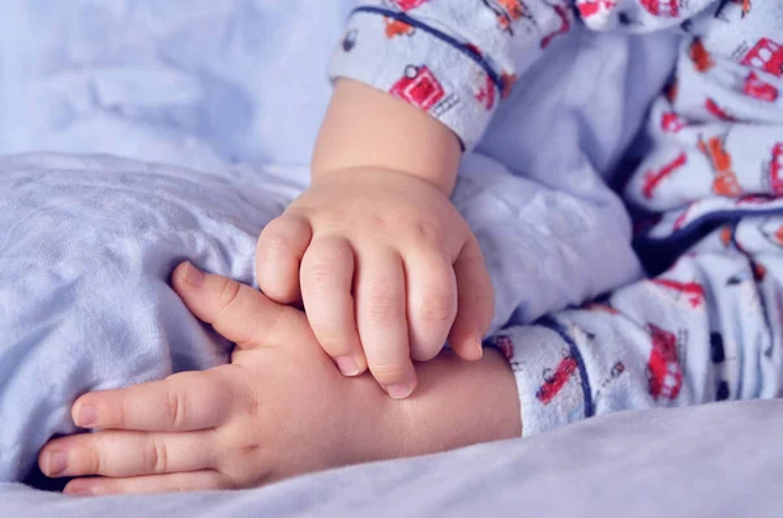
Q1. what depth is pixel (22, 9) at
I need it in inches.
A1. The depth is 20.7 inches.

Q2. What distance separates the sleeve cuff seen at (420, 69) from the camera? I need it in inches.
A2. Looks like 17.6 inches.

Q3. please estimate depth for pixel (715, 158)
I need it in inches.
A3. 19.3 inches.

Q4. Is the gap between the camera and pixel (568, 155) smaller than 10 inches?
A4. no

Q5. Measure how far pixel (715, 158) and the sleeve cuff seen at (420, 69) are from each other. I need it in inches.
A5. Approximately 5.0 inches.

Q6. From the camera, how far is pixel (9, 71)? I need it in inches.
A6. Estimated at 20.8 inches.

